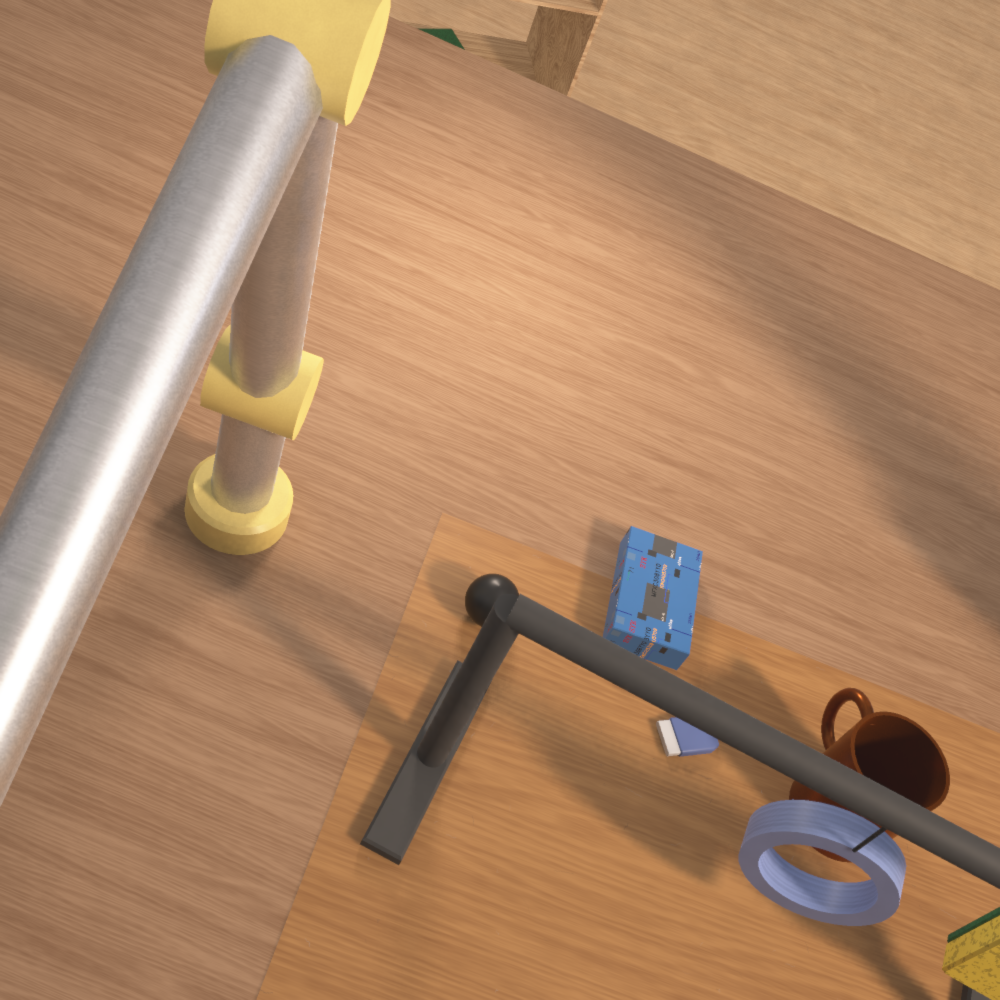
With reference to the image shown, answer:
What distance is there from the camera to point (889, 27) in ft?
11.000

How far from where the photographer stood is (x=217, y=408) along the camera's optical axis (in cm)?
82.3

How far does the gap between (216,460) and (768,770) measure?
1.583 ft

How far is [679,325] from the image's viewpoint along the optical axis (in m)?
1.240

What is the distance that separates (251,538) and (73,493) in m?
0.452

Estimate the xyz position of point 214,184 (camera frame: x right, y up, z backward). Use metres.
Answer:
(-0.117, 0.130, -0.505)

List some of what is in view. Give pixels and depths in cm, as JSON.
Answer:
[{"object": "box", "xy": [654, 598], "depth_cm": 98.9}]

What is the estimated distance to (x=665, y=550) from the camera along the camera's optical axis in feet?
3.354

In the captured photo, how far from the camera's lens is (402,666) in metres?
0.919

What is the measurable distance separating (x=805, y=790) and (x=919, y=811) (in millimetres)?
224

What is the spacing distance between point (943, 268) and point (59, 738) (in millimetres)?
1104

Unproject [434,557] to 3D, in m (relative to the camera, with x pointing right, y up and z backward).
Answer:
(-0.053, -0.046, -0.986)

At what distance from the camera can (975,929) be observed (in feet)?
2.592

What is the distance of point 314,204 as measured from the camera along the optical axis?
25.07 inches

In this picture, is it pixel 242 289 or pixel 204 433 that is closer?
pixel 242 289

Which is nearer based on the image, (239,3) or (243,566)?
(239,3)

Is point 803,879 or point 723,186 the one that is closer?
point 803,879

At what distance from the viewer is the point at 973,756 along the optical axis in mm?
1021
